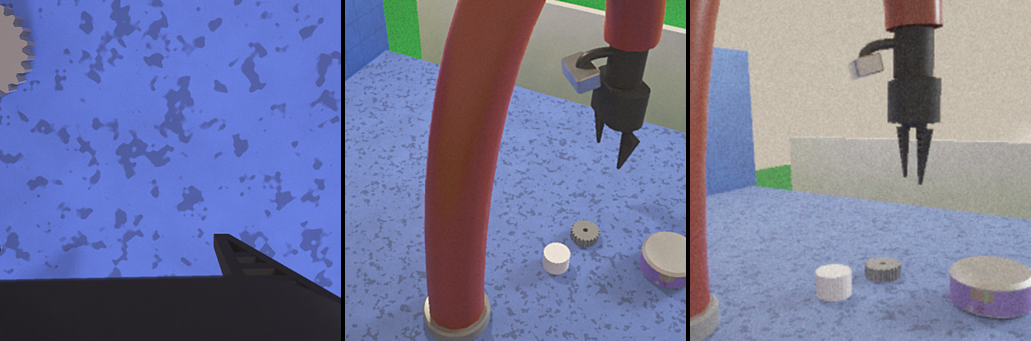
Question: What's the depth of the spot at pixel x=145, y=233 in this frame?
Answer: Seen from the camera, the spot at pixel x=145, y=233 lies at a depth of 25.3 centimeters.

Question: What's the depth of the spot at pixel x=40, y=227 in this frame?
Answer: Seen from the camera, the spot at pixel x=40, y=227 lies at a depth of 25.0 centimeters.

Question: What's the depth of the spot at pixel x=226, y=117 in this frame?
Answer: Seen from the camera, the spot at pixel x=226, y=117 lies at a depth of 24.0 centimeters.

